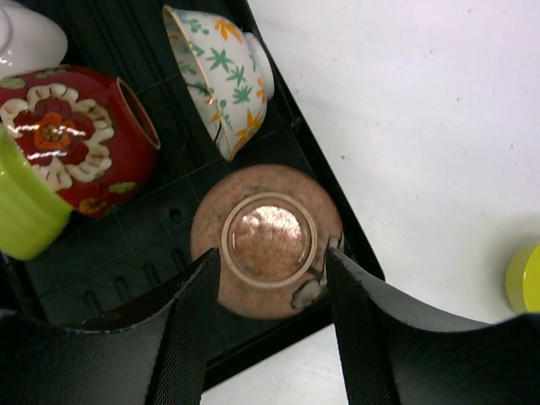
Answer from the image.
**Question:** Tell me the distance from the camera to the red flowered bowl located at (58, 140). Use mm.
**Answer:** Approximately 202 millimeters

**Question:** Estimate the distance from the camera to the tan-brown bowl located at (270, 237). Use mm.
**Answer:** Approximately 233 millimeters

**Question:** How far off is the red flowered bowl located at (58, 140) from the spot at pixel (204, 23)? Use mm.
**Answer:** Approximately 120 millimeters

